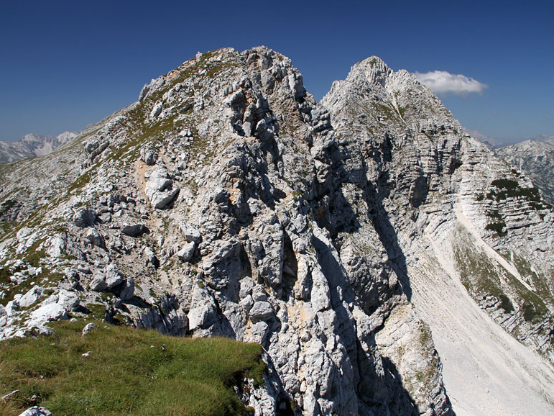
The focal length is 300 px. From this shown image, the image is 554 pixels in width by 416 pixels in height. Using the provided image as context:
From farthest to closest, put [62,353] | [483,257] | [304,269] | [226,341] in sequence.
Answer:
[483,257] > [304,269] > [226,341] > [62,353]

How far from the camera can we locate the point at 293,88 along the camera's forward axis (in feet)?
163

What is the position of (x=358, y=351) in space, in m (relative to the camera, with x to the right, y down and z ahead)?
(8.38, 14.74, 30.64)

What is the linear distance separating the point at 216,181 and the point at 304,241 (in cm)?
1004

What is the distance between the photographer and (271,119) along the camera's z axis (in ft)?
131

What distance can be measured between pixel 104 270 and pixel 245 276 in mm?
10472

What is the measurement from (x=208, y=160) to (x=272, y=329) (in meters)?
16.8

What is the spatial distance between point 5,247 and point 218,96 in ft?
84.7

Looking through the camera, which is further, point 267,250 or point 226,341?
point 267,250

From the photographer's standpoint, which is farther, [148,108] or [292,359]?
[148,108]

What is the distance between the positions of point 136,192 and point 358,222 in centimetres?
3638

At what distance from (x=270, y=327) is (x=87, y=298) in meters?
13.0

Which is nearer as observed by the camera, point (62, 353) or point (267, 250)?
point (62, 353)

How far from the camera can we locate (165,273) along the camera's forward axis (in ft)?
75.1

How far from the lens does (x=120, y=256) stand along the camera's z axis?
22038 millimetres

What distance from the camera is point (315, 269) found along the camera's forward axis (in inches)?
1092

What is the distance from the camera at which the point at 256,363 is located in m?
14.2

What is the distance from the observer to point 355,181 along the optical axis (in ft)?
198

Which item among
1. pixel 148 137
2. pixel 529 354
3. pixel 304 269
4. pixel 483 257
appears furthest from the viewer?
pixel 483 257

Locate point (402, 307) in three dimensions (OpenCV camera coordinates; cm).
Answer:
(2127, 1687, 5038)

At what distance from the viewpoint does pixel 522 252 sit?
78.3 meters

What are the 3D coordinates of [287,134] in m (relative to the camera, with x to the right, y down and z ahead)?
(1.57, -11.21, 45.61)

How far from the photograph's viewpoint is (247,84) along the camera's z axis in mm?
37980
